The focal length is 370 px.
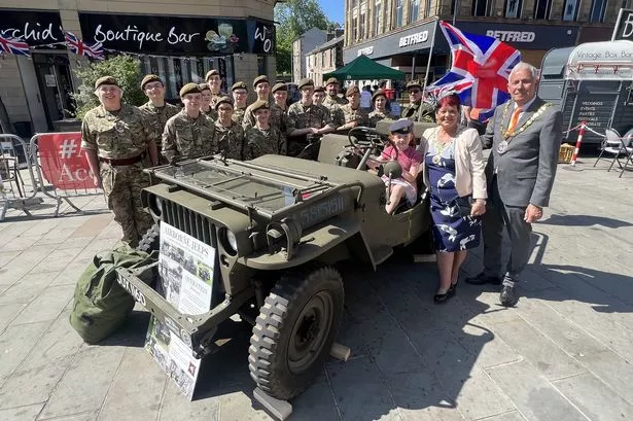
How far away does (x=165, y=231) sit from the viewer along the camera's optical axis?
2.68 m

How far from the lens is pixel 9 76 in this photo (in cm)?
1197

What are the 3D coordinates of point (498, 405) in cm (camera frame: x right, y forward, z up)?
(119, 242, -127)

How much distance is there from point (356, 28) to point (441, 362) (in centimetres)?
3617

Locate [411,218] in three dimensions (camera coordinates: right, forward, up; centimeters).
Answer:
(88, 343, -8)

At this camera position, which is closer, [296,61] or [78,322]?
[78,322]

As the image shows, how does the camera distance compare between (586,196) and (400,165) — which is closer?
(400,165)

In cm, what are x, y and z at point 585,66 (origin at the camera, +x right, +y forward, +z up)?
(712, 983, 382)

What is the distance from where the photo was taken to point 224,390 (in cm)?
253

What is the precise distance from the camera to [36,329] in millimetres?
3193

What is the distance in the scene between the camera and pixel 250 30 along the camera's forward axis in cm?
1306

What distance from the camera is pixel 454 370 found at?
2711 mm

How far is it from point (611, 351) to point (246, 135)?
13.5 ft

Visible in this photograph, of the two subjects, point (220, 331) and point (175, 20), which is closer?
point (220, 331)

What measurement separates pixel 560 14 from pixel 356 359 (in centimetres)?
2567

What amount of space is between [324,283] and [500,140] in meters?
2.27

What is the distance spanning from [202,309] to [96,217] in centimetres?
467

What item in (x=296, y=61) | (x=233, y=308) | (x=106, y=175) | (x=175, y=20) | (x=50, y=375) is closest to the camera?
(x=233, y=308)

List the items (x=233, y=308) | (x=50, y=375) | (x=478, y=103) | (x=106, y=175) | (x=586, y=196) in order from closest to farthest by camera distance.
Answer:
1. (x=233, y=308)
2. (x=50, y=375)
3. (x=106, y=175)
4. (x=478, y=103)
5. (x=586, y=196)

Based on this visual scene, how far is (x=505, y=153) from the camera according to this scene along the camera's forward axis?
3340 millimetres

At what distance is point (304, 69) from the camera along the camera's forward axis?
5856cm

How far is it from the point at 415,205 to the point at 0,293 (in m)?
4.28

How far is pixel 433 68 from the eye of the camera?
76.4 feet
